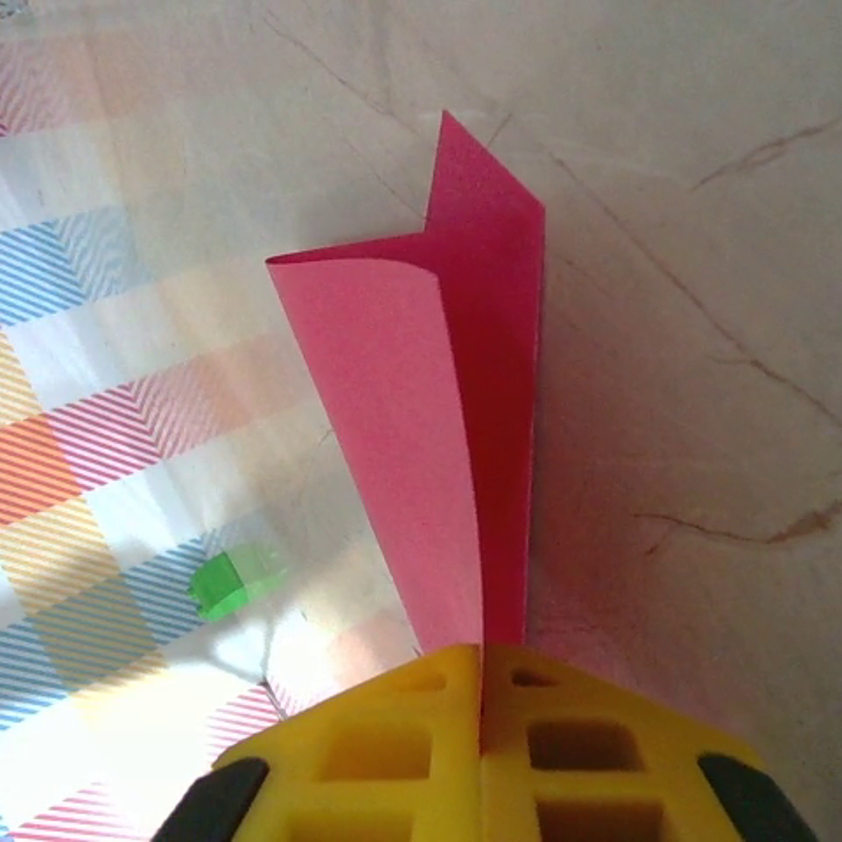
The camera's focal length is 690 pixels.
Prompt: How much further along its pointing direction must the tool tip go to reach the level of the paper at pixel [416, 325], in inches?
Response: Approx. 1.0 in.

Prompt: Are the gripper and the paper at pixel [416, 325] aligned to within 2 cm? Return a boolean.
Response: false

